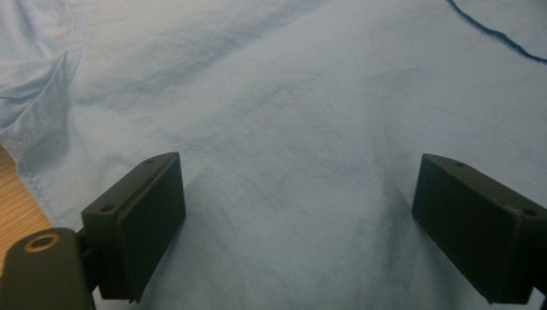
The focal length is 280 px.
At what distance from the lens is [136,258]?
0.065 m

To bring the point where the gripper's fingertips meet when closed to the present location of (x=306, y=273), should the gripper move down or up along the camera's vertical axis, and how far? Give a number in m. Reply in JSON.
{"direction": "down", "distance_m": 0.029}

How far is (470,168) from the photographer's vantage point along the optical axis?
76 millimetres

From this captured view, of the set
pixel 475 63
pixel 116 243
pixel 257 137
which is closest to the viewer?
pixel 116 243

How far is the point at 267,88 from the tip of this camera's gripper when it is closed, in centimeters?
4.1

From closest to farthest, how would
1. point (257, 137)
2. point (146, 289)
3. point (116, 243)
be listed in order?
point (116, 243), point (146, 289), point (257, 137)

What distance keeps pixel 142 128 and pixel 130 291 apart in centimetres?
7.4

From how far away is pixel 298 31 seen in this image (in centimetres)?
14.7

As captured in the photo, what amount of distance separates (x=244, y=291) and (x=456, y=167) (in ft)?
0.231

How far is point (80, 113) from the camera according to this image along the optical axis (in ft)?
0.401

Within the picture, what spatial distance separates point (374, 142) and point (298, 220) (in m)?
0.041

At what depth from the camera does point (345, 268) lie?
86mm

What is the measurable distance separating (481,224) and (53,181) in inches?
5.59

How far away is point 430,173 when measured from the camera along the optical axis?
8.2 cm

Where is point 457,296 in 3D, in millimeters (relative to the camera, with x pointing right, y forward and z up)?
(54, 82, -42)

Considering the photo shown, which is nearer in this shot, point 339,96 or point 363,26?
point 339,96

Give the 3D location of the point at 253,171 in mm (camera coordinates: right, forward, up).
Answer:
(-7, 100, -6)

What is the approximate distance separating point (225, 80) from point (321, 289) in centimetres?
9.5

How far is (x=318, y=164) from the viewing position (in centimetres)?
10.1

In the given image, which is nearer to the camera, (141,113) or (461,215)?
(461,215)

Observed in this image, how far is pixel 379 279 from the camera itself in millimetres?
85

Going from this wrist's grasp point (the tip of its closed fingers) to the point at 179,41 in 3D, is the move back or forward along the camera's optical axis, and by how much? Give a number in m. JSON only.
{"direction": "forward", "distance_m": 0.023}

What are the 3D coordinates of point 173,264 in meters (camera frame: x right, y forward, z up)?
(-0.031, 0.087, -0.034)

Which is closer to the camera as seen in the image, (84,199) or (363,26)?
(84,199)

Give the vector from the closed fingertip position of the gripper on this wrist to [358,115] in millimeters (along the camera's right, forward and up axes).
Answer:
(26, 6, 24)

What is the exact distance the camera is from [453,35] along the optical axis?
0.144 meters

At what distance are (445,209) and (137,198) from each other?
0.081m
